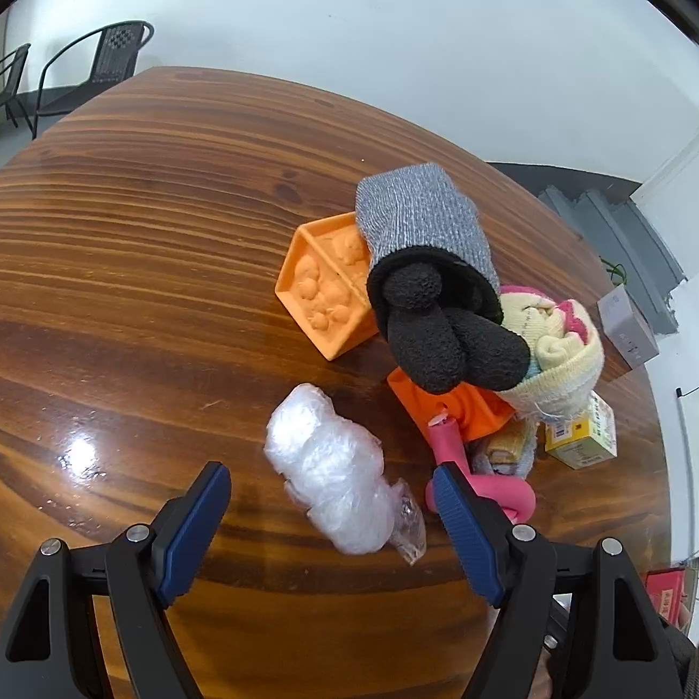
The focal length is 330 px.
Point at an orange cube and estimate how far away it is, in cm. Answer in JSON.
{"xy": [324, 270], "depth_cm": 15.0}
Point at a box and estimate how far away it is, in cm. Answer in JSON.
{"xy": [584, 440], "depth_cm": 18.2}
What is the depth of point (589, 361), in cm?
10.7
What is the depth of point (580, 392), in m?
0.109
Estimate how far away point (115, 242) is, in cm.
16.6
